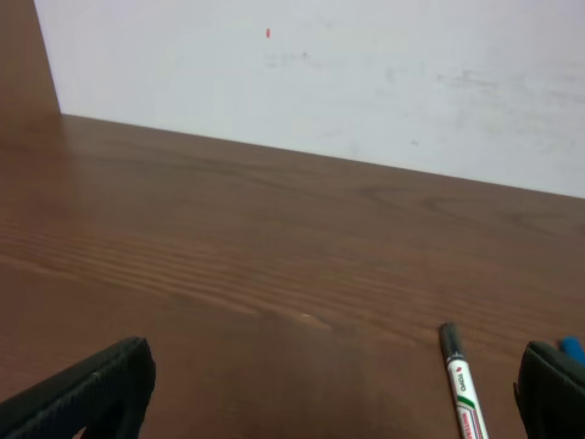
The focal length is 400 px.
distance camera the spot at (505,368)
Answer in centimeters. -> About 29.2 cm.
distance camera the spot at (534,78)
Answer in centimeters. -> About 49.9 cm.
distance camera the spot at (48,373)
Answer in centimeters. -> About 28.4 cm.
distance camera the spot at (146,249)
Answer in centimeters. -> About 41.0 cm.
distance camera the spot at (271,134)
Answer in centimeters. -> About 65.4 cm.
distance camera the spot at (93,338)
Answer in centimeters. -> About 31.1 cm.
